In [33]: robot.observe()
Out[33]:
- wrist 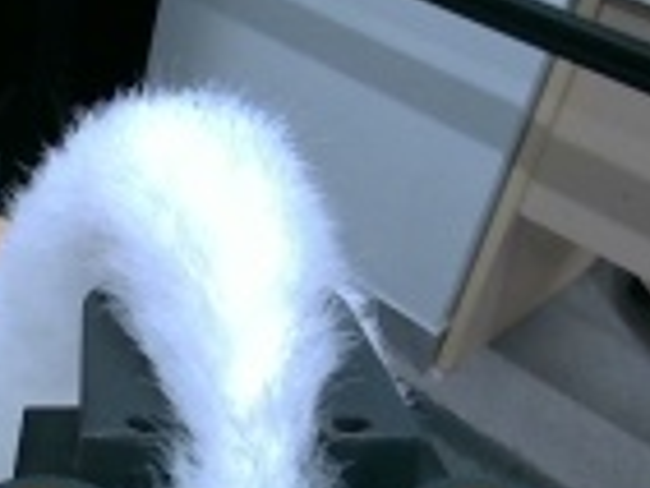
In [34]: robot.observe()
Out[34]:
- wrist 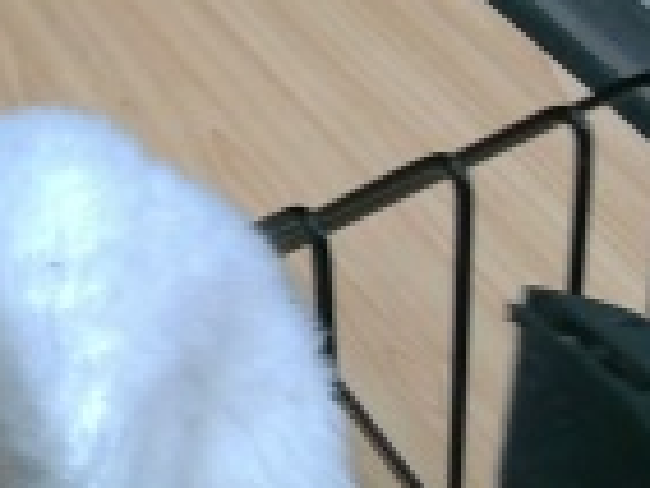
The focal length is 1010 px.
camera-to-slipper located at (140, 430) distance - 0.3 ft.
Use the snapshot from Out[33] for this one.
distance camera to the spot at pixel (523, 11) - 3.7 ft.
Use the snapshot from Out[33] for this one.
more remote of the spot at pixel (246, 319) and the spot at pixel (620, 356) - The spot at pixel (620, 356).
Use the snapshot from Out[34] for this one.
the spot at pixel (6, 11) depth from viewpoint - 1.5 ft.
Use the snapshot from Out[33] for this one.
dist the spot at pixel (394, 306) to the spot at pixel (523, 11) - 2.4 ft.
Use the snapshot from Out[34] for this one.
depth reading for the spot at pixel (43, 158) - 0.4 ft.
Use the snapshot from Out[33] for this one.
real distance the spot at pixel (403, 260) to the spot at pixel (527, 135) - 1.0 ft.
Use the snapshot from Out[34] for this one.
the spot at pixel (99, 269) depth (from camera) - 0.4 ft.
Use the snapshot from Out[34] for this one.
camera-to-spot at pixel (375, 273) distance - 1.3 ft.
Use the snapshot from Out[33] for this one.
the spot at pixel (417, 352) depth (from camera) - 5.7 ft.
